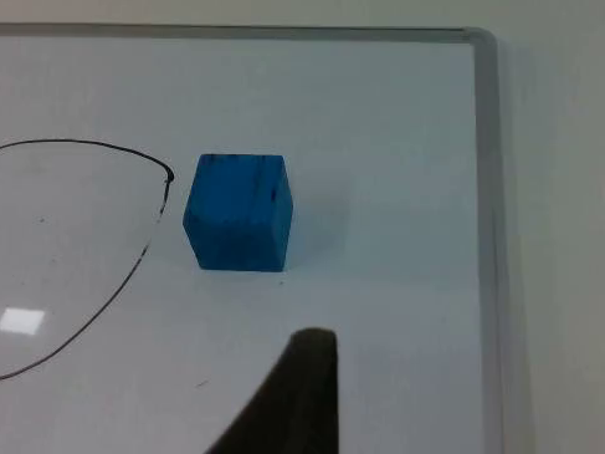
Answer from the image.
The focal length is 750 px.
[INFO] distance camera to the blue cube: 41.3 centimetres
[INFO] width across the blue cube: 6.4 centimetres
